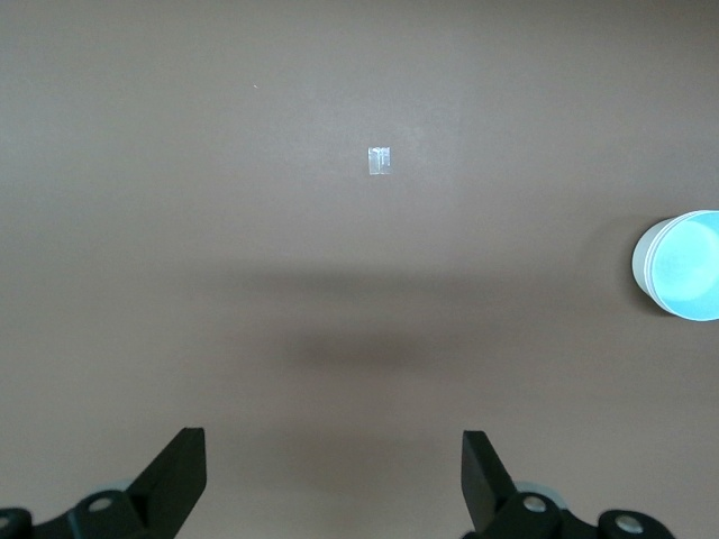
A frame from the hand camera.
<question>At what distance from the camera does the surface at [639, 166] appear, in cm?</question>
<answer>49.4 cm</answer>
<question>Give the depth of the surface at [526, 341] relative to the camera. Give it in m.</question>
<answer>0.537 m</answer>
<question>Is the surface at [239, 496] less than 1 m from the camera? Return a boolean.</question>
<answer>true</answer>
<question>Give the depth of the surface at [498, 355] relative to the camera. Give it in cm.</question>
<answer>54.1 cm</answer>
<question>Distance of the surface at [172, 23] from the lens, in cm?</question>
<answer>47.6 cm</answer>
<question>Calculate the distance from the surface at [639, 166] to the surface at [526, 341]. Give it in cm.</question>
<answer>24.0 cm</answer>
